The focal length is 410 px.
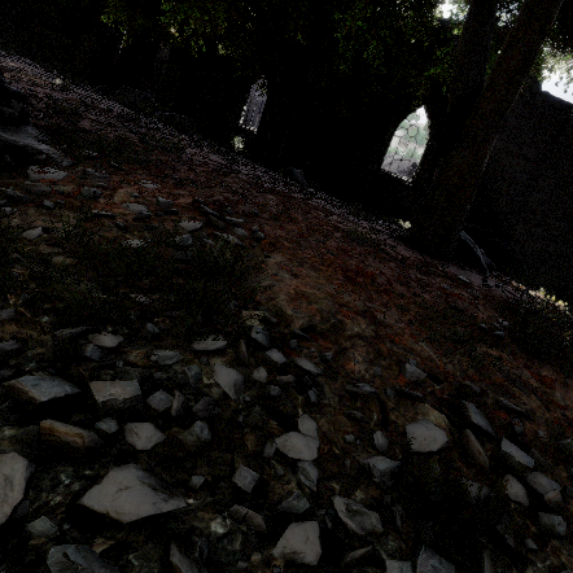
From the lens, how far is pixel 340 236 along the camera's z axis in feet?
12.7

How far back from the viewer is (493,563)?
1.34 meters

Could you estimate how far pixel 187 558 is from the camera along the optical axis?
1114 mm

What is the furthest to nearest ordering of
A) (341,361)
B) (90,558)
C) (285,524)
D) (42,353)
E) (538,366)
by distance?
(538,366)
(341,361)
(42,353)
(285,524)
(90,558)

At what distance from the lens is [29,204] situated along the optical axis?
2.76m

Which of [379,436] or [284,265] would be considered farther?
[284,265]

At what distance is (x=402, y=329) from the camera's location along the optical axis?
8.42ft

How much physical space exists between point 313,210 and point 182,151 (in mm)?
1677

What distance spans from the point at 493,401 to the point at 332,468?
1.14 m

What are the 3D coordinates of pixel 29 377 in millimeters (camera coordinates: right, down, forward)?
(-876, 315, 1458)

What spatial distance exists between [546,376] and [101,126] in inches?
194

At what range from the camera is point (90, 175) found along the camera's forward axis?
11.3ft

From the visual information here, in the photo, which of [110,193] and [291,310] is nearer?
[291,310]

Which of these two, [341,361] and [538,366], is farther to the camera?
[538,366]

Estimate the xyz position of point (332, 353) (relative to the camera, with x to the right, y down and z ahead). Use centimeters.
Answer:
(25, 35, 216)

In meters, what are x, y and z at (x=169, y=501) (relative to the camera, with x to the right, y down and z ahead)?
(-0.35, 0.64, 1.24)

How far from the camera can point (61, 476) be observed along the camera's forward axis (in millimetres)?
1248

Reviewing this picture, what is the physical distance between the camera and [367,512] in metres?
1.36

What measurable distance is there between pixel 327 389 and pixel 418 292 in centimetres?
153

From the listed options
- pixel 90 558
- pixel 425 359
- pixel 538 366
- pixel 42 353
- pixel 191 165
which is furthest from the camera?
pixel 191 165

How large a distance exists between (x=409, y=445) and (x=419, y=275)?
2.29 meters

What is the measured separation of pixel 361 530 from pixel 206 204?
2.86 meters

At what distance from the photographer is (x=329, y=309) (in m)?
2.55
